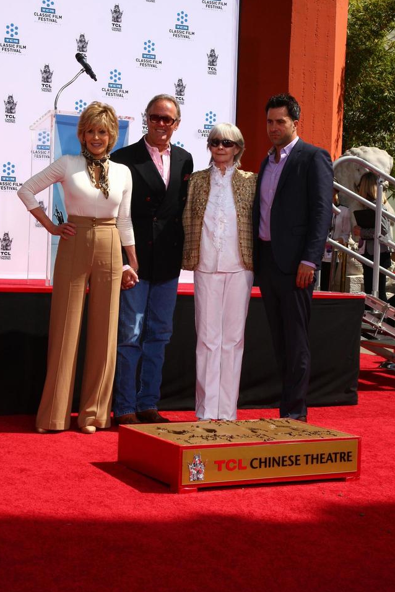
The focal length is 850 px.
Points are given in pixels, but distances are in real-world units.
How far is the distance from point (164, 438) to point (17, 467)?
2.27 feet

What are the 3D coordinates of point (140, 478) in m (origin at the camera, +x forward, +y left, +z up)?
(3.47, 0.23, -0.75)

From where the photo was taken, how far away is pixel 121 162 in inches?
177

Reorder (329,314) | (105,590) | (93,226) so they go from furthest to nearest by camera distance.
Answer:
(329,314), (93,226), (105,590)

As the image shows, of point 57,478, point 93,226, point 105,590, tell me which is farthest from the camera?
point 93,226

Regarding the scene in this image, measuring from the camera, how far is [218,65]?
25.3 feet

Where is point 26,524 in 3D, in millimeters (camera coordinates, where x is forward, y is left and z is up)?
(2764, 559, -747)

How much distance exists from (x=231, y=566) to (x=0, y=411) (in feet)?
8.80

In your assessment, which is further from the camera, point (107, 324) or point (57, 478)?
point (107, 324)

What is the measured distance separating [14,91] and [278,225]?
376cm

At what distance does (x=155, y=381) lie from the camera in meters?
4.68

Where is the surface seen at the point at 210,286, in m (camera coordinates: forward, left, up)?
(4.45, -0.07, 0.05)

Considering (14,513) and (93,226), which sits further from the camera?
(93,226)

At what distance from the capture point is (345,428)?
189 inches

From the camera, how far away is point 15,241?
6.96m

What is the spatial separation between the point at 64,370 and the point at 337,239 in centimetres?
332

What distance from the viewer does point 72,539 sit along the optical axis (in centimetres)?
263

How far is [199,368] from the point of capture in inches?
178

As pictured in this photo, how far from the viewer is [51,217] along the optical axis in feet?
17.0

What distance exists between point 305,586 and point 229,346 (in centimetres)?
223

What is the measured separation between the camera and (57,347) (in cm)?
437

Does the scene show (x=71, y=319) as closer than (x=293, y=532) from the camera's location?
No

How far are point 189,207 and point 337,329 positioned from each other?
5.56 ft
